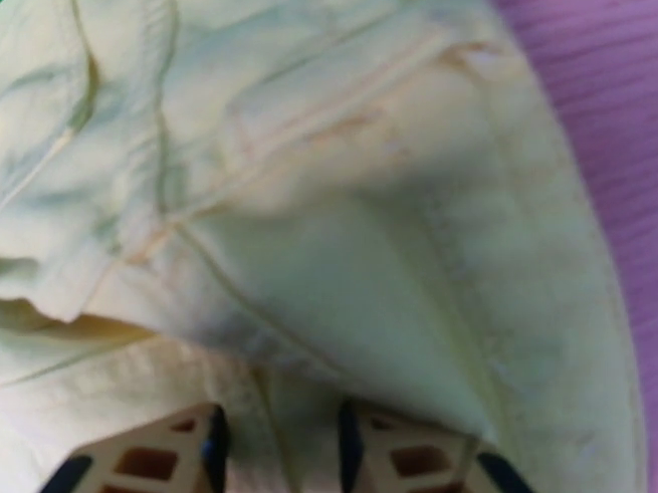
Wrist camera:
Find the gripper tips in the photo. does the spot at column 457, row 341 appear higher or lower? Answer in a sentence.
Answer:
The spot at column 457, row 341 is higher in the photo.
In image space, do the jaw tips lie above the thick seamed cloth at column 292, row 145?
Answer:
No.
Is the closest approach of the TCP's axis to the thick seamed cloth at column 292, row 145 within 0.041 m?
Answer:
No
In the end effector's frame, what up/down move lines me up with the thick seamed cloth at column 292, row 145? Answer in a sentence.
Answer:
For the arm to point straight at the thick seamed cloth at column 292, row 145, its up/down shift in the gripper's frame is 5.5 cm up.
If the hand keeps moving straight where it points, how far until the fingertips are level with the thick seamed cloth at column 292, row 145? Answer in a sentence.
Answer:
Ignoring sideways offset, the thick seamed cloth at column 292, row 145 is ahead of the fingertips along the approach axis by 3.0 cm.
